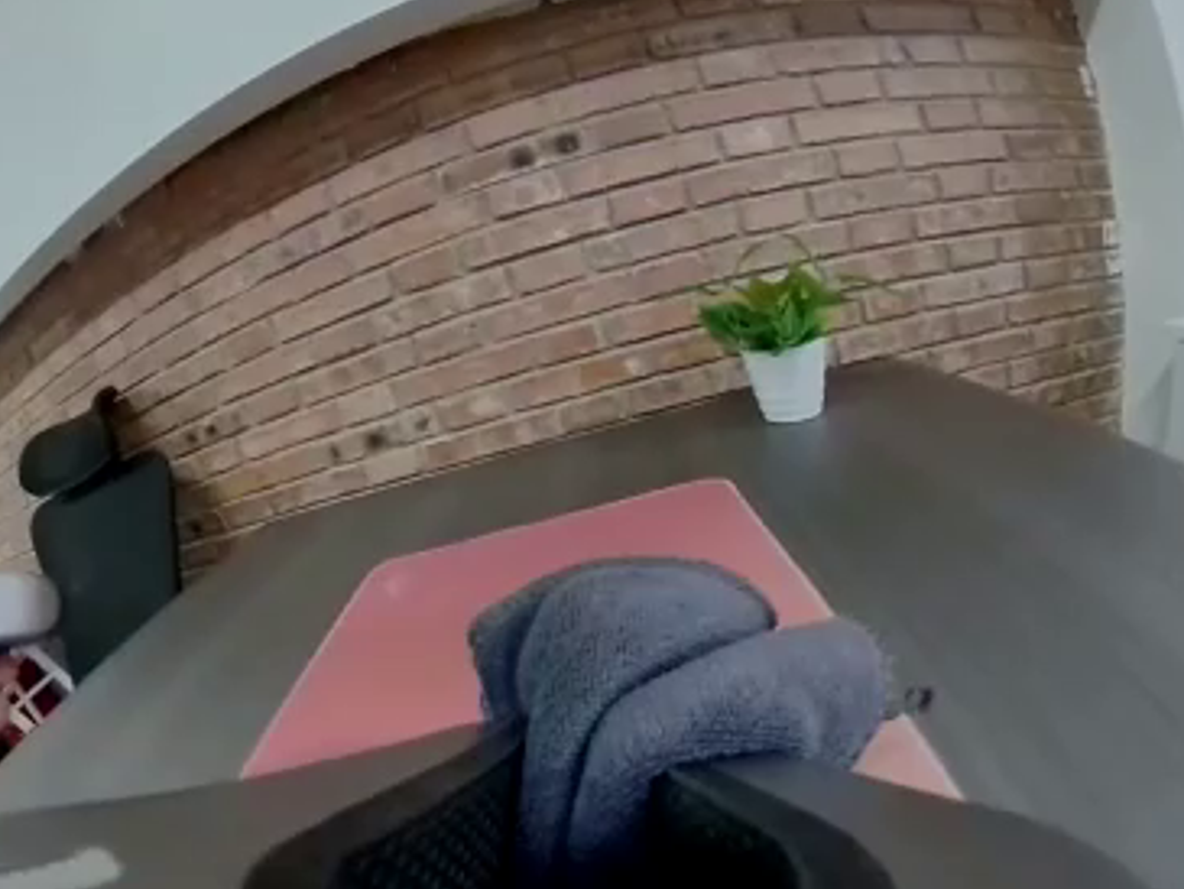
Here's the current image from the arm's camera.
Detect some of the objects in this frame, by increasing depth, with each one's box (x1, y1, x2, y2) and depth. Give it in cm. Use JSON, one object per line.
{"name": "pink desk mat", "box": [243, 480, 960, 798], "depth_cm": 34.9}
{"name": "potted green plant", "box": [697, 237, 853, 422], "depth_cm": 54.9}

